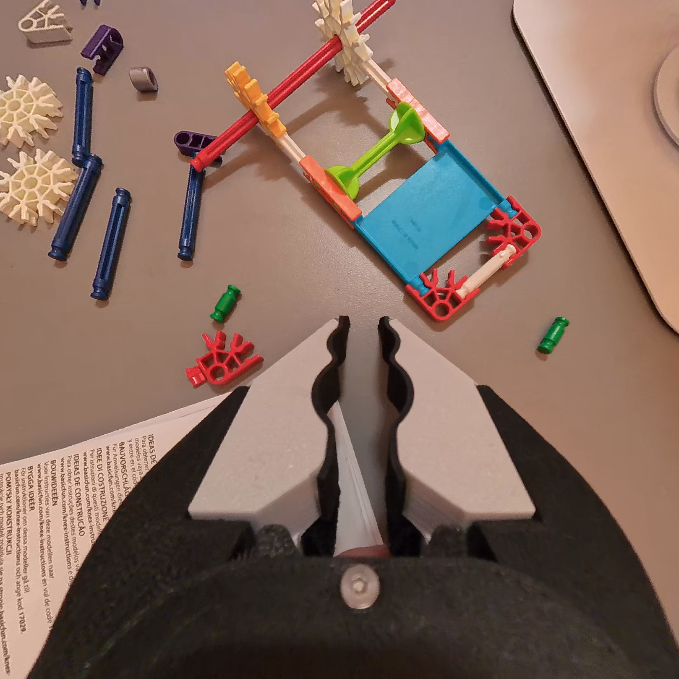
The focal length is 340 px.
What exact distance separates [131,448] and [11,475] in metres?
0.04

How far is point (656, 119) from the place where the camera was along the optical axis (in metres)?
0.16

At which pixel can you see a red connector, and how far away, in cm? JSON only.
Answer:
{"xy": [221, 362], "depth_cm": 15.5}

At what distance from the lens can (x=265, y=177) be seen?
177mm

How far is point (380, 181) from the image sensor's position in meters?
0.17

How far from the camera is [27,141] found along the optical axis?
187mm

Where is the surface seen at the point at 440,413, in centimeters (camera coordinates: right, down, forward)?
(2.6, 1.9, 8.2)

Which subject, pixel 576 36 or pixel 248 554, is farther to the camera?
pixel 576 36

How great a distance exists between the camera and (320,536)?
134 millimetres

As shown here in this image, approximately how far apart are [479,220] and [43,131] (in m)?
0.22

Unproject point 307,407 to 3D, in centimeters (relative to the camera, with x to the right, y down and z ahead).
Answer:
(-0.8, 1.8, 8.7)

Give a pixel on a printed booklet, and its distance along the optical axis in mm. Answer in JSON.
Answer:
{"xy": [49, 517], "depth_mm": 128}

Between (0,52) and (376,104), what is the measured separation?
0.675 ft

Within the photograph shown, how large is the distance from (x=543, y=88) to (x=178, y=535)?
247 mm

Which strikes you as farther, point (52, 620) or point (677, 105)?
point (677, 105)

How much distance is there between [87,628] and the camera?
0.162 feet

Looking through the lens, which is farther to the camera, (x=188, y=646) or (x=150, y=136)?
(x=150, y=136)

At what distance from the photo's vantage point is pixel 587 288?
15.1cm

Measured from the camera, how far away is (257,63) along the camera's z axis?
193mm

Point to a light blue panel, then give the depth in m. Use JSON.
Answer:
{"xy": [428, 211], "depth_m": 0.158}
